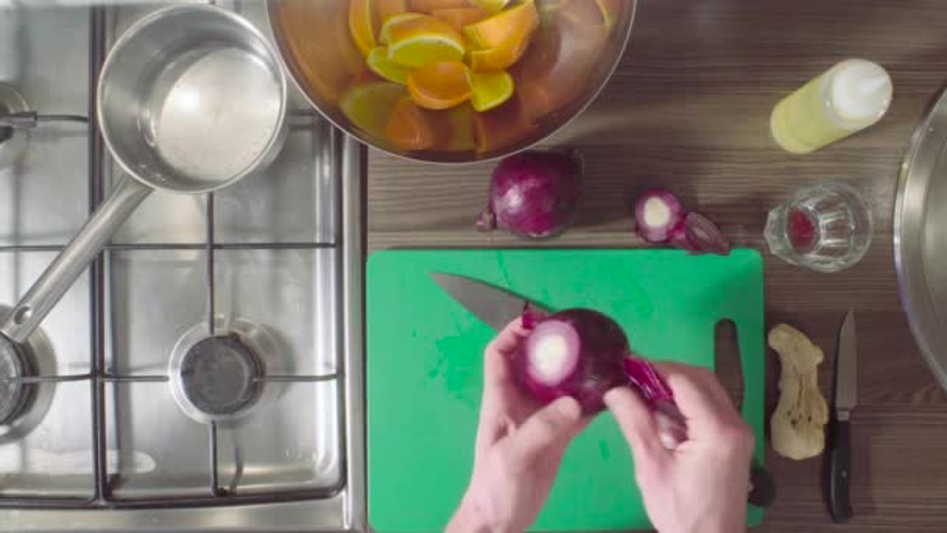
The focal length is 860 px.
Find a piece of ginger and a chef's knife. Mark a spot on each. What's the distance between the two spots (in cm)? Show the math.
Piece of ginger: at (798, 396), depth ≈ 67.9 cm
Chef's knife: at (513, 307), depth ≈ 68.7 cm
Gap in the image plane ≈ 23.6 cm
Depth gap = 68.7 - 67.9 = 0.8 cm
Total distance = √(gap in the image plane² + depth gap²) = √(23.6² + 0.8²) = 23.6 cm
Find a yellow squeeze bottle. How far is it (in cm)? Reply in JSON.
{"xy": [832, 106], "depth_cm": 63.1}
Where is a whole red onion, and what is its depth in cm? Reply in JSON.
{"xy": [533, 194], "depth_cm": 64.2}
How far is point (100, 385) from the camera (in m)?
0.659
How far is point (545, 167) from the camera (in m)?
0.645
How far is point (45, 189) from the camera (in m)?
0.687
